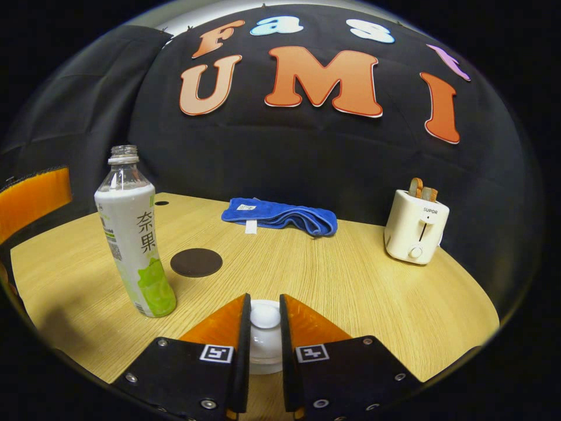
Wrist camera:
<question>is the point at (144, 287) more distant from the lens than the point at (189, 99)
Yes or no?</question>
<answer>No</answer>
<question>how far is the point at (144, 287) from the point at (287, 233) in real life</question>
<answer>0.40 metres</answer>
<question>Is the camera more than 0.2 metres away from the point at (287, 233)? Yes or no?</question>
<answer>Yes</answer>
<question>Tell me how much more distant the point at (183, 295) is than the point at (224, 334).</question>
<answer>0.15 metres</answer>
